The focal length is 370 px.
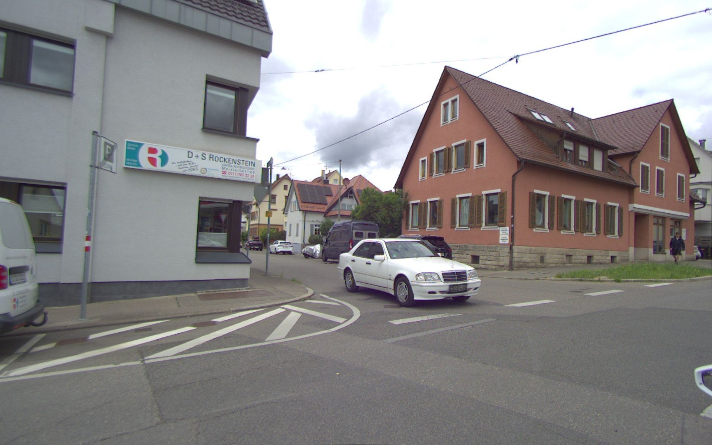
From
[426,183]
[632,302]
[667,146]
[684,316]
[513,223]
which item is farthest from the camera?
[667,146]

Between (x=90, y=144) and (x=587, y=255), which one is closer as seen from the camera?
(x=90, y=144)

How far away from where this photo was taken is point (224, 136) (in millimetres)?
9501

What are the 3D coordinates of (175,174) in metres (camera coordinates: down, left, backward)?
(-1.20, 4.46, -8.91)

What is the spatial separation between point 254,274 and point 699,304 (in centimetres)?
1226

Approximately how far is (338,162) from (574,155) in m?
19.6

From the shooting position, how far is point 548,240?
17.1 m

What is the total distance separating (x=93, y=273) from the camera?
26.3 ft

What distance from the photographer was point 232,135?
9.59 m

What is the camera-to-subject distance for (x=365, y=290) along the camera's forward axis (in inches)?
395

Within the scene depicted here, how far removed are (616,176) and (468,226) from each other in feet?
29.9

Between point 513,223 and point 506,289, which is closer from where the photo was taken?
point 506,289

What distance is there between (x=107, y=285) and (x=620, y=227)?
23.9 metres

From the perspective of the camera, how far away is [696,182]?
32041 mm

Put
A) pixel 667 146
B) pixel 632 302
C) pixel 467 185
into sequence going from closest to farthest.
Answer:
pixel 632 302
pixel 467 185
pixel 667 146

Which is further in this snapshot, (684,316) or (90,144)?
(90,144)

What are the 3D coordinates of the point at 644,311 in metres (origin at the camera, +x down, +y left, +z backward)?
(1.56, -5.37, -6.86)

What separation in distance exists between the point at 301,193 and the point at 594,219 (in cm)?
3281

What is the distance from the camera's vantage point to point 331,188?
1905 inches

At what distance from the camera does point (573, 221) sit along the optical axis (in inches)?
711

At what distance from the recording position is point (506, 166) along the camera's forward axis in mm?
16180

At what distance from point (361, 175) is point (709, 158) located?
34.3 m

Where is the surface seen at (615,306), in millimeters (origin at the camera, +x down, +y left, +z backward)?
(1560, -5115, -7267)
